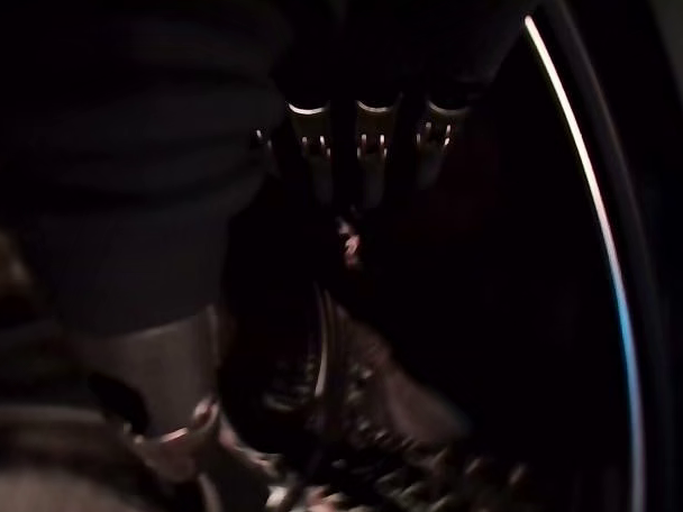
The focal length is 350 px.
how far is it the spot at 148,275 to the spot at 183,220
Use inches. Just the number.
0.5
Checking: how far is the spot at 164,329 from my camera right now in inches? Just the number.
2.6
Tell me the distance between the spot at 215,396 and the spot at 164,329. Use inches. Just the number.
1.0
